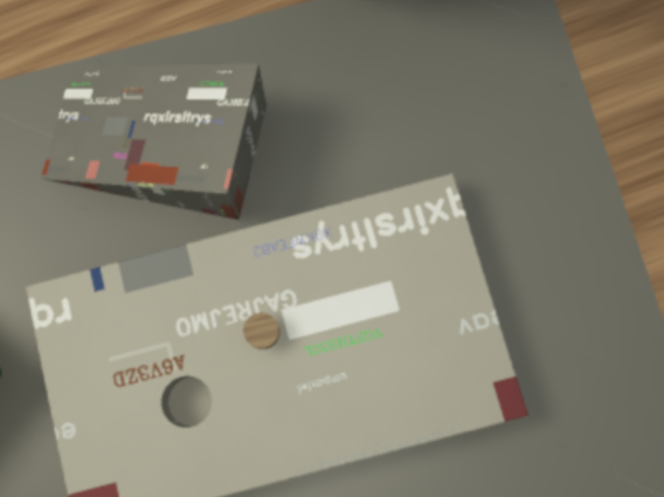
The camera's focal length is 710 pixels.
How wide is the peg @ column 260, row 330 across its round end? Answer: 0.5 inches.
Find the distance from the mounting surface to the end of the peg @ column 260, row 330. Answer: 0.3 inches.
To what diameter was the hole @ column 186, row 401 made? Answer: 0.7 inches.
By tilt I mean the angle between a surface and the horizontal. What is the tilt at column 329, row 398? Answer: 0 degrees.
